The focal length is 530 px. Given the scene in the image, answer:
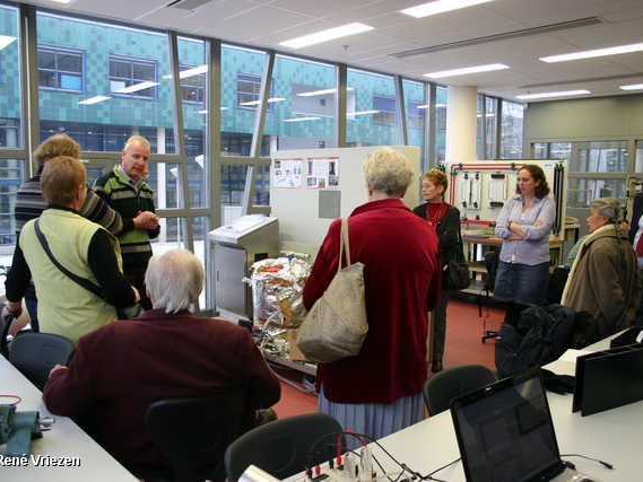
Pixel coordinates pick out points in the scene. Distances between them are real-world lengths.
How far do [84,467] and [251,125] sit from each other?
5098mm

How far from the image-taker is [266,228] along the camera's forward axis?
4745 millimetres

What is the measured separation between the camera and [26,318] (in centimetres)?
348

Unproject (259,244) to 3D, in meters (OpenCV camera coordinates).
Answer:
(-0.54, 0.03, 4.70)

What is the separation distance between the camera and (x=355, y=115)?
7.23 metres

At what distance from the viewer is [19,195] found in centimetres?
282

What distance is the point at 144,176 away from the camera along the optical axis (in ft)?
11.0

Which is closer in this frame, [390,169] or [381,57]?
[390,169]

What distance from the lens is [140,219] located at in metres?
3.12

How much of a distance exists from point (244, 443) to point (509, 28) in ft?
15.8

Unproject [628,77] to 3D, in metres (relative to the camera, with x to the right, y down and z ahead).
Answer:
(4.39, -2.34, 7.54)

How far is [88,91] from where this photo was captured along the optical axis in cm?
508

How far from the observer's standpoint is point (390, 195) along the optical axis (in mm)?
2065

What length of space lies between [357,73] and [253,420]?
6.06 m

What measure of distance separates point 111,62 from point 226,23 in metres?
1.19

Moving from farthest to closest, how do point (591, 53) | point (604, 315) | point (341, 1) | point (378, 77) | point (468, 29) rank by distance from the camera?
point (378, 77)
point (591, 53)
point (468, 29)
point (341, 1)
point (604, 315)

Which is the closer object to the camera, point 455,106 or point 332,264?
point 332,264

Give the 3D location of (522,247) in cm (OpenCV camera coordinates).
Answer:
(158, 5, 418)

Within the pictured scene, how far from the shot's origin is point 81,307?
2.29m

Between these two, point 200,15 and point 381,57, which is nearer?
point 200,15

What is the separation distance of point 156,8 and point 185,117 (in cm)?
131

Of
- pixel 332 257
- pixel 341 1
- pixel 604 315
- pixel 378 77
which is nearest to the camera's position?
pixel 332 257

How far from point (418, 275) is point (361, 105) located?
5.63 m
